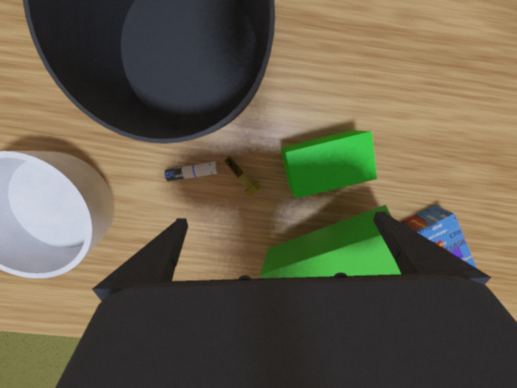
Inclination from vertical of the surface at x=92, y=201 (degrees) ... 5
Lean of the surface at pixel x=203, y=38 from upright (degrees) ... 90
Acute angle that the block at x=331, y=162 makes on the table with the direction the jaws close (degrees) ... 12
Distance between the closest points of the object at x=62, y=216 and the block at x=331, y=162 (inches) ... 6.0
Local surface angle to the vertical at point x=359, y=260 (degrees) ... 73
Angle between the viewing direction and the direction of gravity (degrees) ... 16
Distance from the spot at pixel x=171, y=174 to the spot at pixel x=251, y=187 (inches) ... 2.7
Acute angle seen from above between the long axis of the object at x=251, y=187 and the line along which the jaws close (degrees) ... 53
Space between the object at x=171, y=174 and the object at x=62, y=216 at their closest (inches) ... 2.1
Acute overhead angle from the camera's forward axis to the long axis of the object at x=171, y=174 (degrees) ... 84
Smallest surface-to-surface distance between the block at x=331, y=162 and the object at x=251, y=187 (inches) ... 1.0
